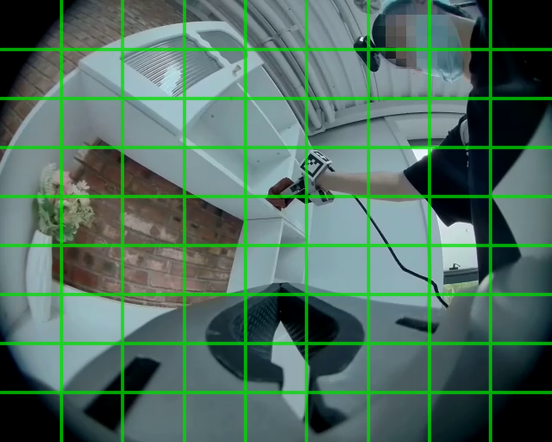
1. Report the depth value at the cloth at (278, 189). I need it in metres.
approximately 0.451 meters
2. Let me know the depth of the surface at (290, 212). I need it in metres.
approximately 0.839 meters
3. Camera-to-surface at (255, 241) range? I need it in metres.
approximately 0.537 meters
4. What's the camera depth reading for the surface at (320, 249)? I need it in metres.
approximately 1.010 meters
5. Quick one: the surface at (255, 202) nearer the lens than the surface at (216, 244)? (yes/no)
yes
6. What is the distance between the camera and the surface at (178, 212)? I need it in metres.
approximately 0.451 meters
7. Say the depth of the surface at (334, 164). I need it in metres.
approximately 1.239 meters
